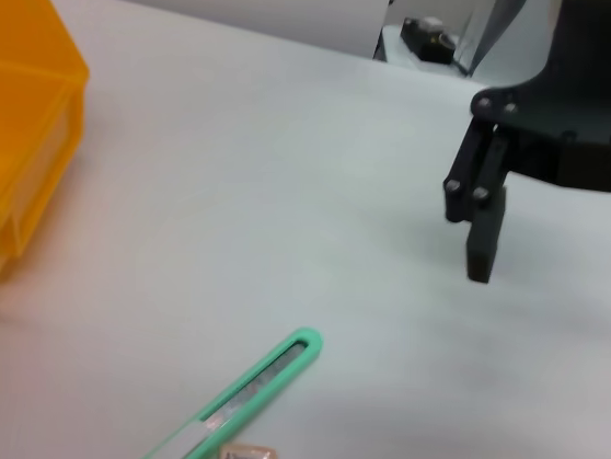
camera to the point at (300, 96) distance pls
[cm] 54.4
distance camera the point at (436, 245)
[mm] 418
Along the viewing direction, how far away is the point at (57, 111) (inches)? 13.3
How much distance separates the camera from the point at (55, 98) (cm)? 35.2
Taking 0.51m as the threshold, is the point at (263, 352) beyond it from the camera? No
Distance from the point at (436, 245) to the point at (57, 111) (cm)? 23.2
